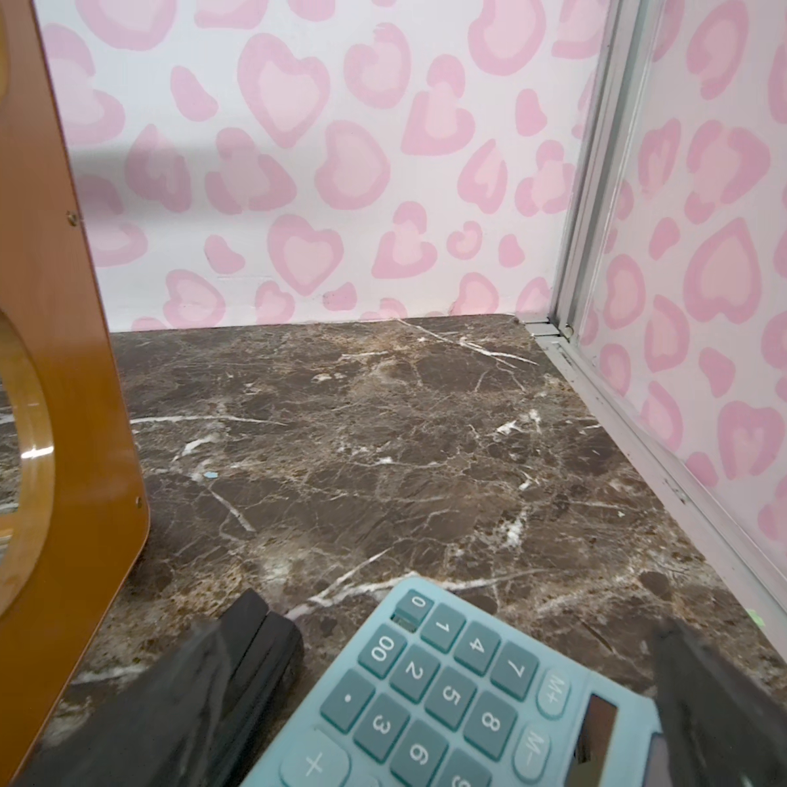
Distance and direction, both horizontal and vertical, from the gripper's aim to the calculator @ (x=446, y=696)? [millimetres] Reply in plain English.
Lining up the fingers on the calculator @ (x=446, y=696) means moving them 2 millimeters right and 82 millimeters down.
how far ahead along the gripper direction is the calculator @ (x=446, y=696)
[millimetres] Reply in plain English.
The remaining forward travel before the fingers are even with the calculator @ (x=446, y=696) is 39 millimeters.
